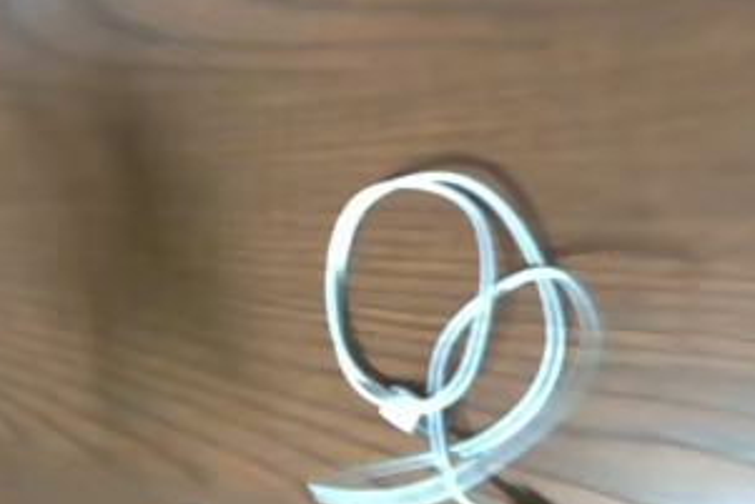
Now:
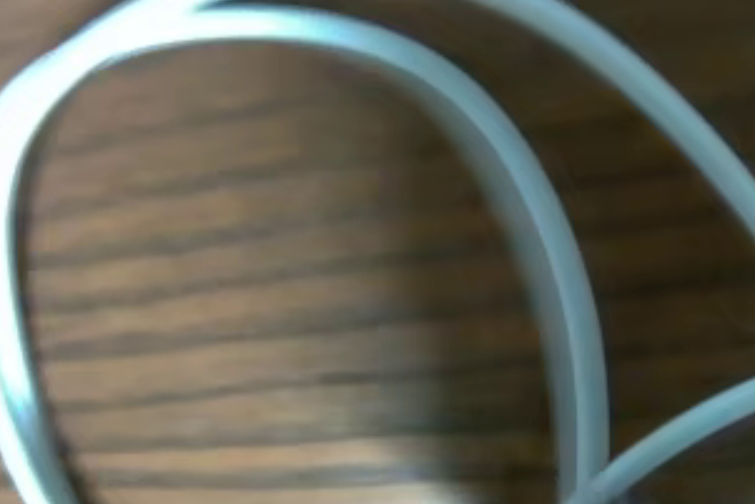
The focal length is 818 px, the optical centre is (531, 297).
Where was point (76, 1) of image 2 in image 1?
[393, 163]
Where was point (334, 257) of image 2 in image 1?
[443, 254]
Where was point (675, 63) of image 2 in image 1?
[540, 219]
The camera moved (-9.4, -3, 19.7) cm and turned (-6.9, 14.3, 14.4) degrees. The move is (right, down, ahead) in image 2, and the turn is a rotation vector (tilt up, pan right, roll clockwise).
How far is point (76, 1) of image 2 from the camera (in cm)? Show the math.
Match in image 1: (393, 163)
Lens distortion: small
Without the rotation = (393, 163) rotated by (6.9, -14.3, -14.4) degrees = (117, 115)
Parallax in y = 115 − 1 = 114 px
Pixels from centre = 115 − 297 = -182 px
Depth = (focal length × move down − pixels from centre × move ahead) ÷ parallax = (818 × (-3) − (-182) × 19.7) ÷ 114 = (-2454 − (-3585.4)) ÷ 114 = 1131.4 ÷ 114 = 9.9 cm
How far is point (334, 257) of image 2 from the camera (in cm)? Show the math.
Match in image 1: (443, 254)
Lens distortion: small
Without the rotation = (443, 254) rotated by (6.9, -14.3, -14.4) degrees = (204, 201)
Parallax in x = 204 − 334 = -130 px
Pixels from centre = 204 − 531 = -327 px
Depth = (focal length × move right − pixels from centre × move ahead) ÷ parallax = (818 × (-9.4) − (-327) × 19.7) ÷ (-130) = (-7689.2 − (-6441.9)) ÷ (-130) = -1247.3 ÷ (-130) = 9.6 cm
